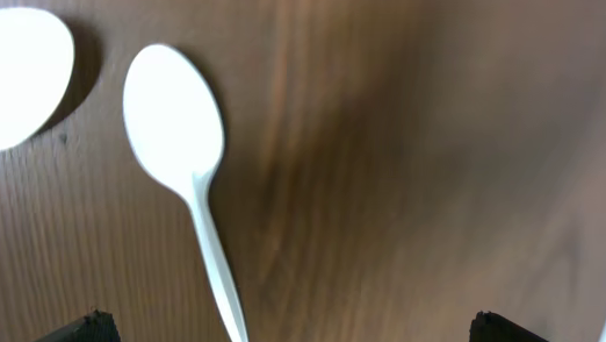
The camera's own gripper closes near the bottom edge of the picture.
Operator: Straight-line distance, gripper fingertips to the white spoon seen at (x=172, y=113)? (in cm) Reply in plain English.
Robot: Estimated at 10.7 centimeters.
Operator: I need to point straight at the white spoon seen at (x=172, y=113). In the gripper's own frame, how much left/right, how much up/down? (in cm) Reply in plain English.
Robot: Move the gripper 4.9 centimeters to the left and 3.4 centimeters up.
